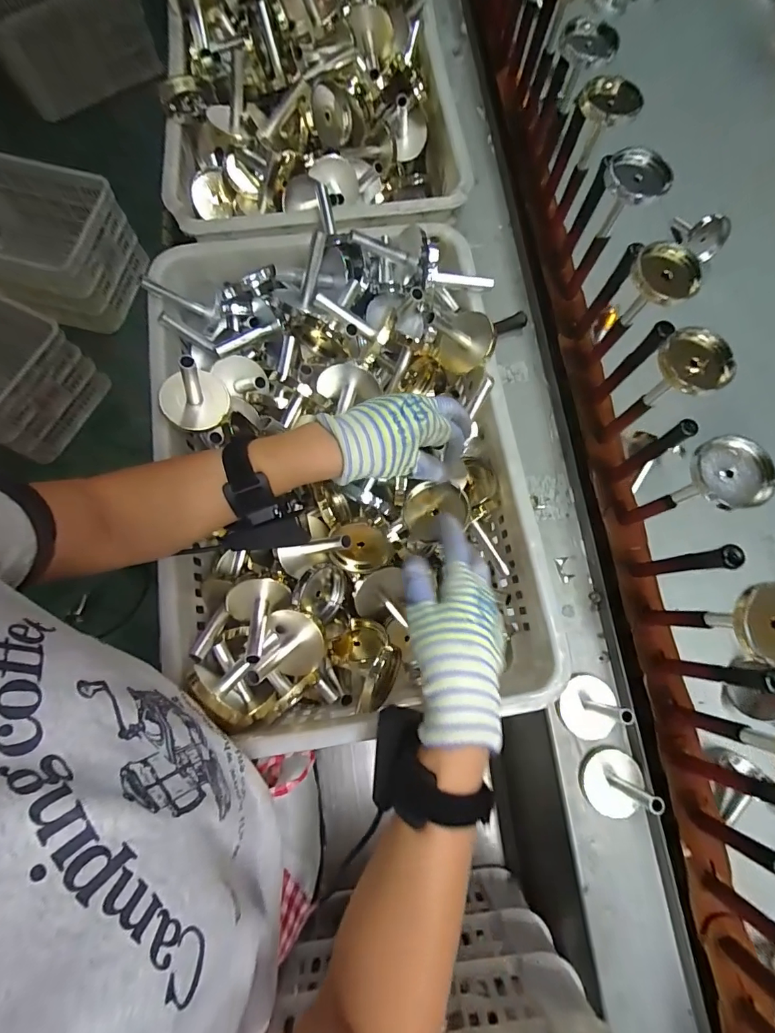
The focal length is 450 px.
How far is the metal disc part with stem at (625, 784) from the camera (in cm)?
44.4
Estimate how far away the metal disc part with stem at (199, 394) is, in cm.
44.9
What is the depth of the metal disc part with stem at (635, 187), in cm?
48.9
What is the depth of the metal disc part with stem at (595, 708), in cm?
46.0
